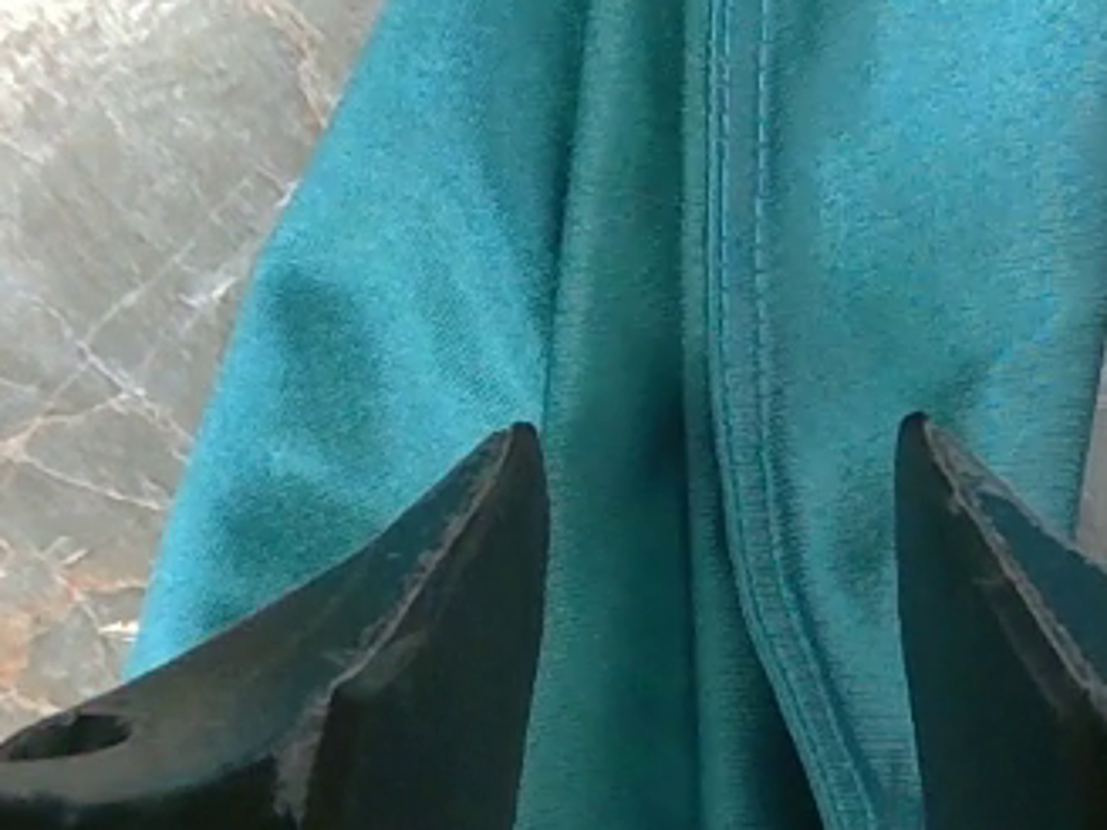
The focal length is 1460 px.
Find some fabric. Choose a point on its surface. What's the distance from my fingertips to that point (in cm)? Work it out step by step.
Where the fingertips would meet: pixel (719, 459), depth: about 15.0 cm
Fabric: pixel (707, 207), depth: about 17.6 cm
Forward = object depth - fingertip depth = 17.6 - 15.0 = 2.6 cm
Right of the fingertips: about -0.2 cm
Down from the fingertips: about -2.7 cm
Total distance = sqrt(forward^2 + right^2 + down^2) = sqrt(2.6^2 + (-0.2)^2 + (-2.7)^2) = 3.8 cm
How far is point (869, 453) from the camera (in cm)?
17.9
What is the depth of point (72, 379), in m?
0.172
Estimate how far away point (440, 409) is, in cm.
17.2
